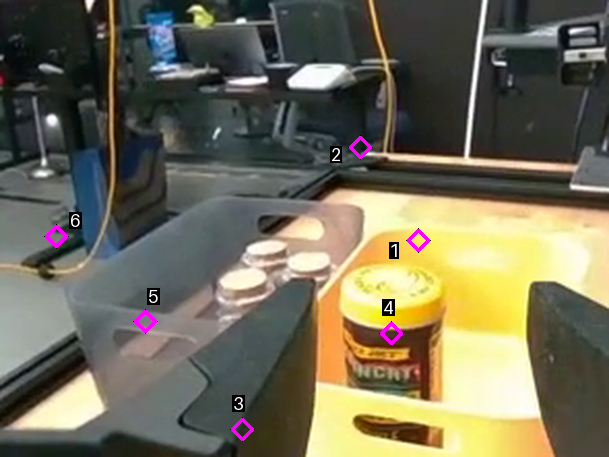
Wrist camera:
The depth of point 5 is 0.38 m.
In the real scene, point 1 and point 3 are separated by 0.41 m, point to point.
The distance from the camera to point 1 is 0.47 m.
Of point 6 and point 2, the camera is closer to point 2.
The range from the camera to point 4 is 0.30 m.
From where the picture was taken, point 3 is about 0.07 m away.
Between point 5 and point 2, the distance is 2.28 m.
